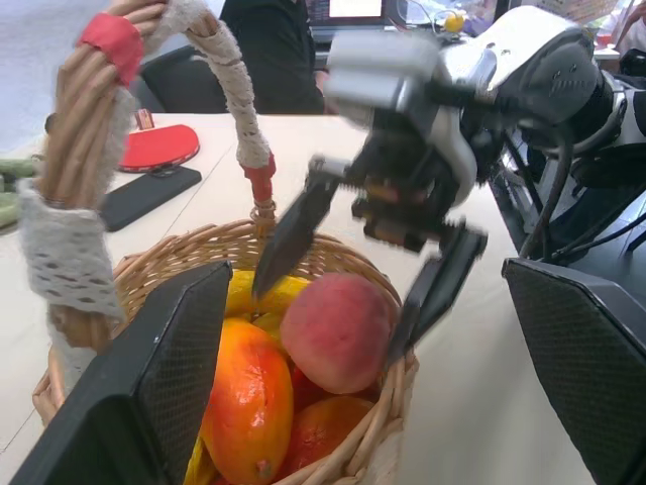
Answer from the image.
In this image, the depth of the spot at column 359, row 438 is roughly 17 centimeters.
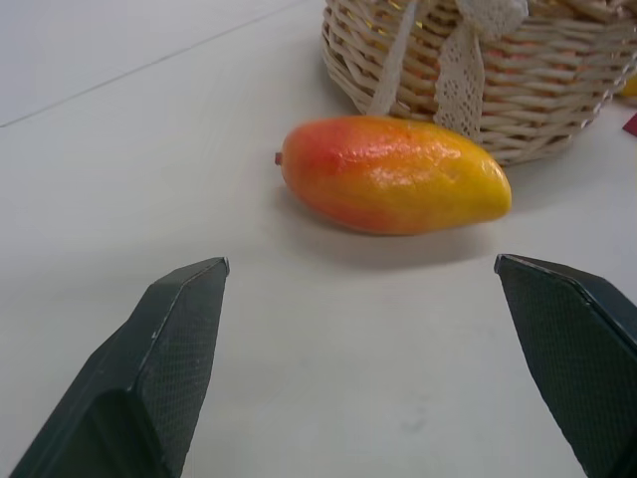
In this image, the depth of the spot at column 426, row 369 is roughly 17 centimeters.
